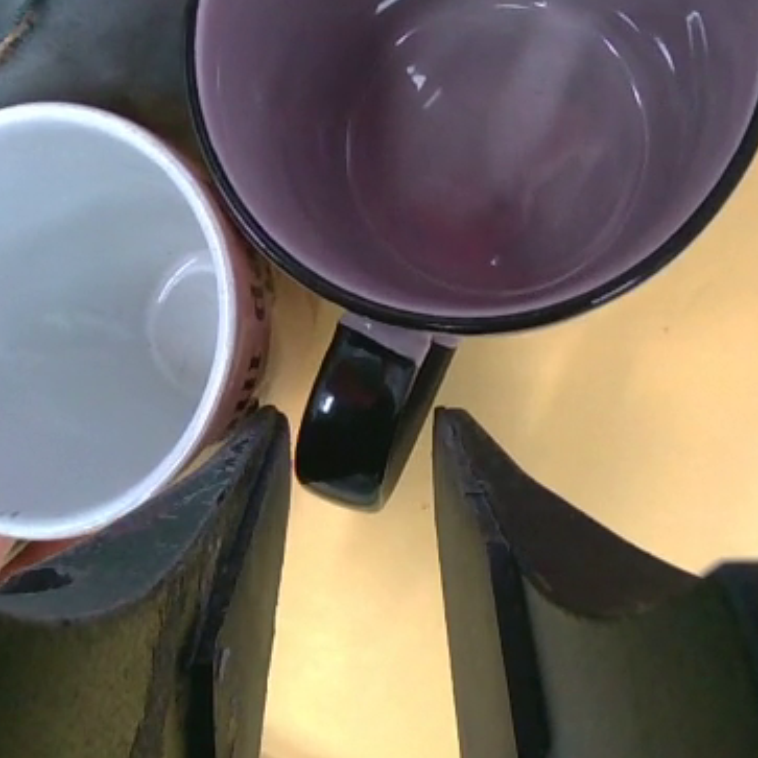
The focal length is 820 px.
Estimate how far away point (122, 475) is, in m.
0.141
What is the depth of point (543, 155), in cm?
19.4
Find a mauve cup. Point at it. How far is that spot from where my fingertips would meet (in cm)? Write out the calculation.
Where the fingertips would meet: at (363, 427), depth ≈ 14.9 cm
Mauve cup: at (489, 32), depth ≈ 19.1 cm
Forward = object depth − fingertip depth = 19.1 − 14.9 = 4.2 cm
Right of the fingertips ≈ 2.8 cm
Down from the fingertips ≈ -8.7 cm
Total distance = √(forward² + right² + down²) = √(4.2² + 2.8² + (-8.7)²) = 10.1 cm
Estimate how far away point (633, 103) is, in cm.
18.6
